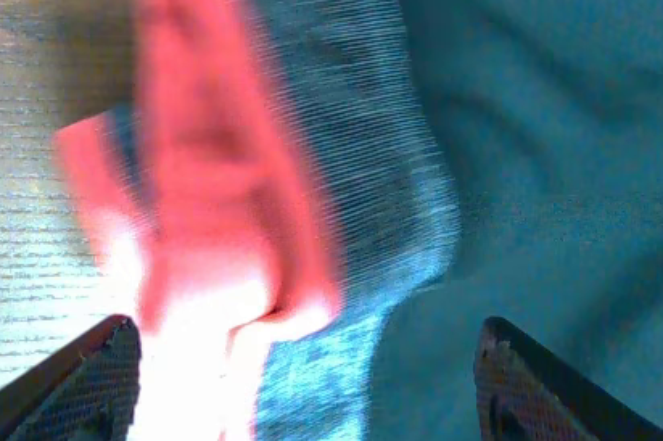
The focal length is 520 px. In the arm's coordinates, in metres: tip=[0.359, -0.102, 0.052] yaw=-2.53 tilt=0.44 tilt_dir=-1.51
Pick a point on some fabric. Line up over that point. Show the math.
Fabric: at (527, 98)
Going straight down, the gripper lands at: (245, 254)
Error right in the image ≈ 0.093 m
Error up in the image ≈ 0.047 m
Image right, in the arm's axes = (cos(yaw), sin(yaw)) = (cos(-2.53), sin(-2.53)) = (-0.819, -0.574)
Image up, in the arm's axes = (-sin(yaw), cos(yaw)) = (0.574, -0.819)
Move = error right × image right + error up × image up = 0.093 × (-0.819, -0.574) + 0.047 × (0.574, -0.819) = (-0.049, -0.092) m
New position = tip + move = (0.359, -0.102) + (-0.049, -0.092) = (0.310, -0.194) m
Distance to move = √((-0.049)² + (-0.092)²) = 0.104 m
Lined up already (within 0.02 m)? 0.104 ≥ 0.02, so no
